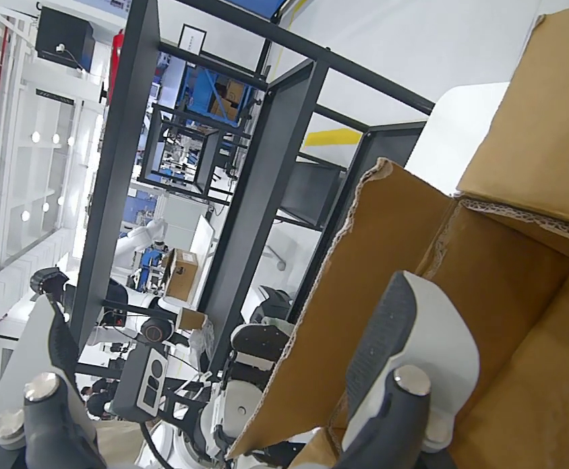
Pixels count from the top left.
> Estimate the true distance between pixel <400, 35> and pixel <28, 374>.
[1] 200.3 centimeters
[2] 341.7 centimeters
1
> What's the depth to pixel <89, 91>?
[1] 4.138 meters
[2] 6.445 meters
1
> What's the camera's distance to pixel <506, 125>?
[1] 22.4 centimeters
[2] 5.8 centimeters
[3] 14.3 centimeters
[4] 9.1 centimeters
1
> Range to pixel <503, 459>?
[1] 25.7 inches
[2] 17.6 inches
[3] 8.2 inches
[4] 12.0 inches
4
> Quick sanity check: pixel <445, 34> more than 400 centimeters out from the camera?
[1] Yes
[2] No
2
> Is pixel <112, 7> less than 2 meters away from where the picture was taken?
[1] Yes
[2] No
2
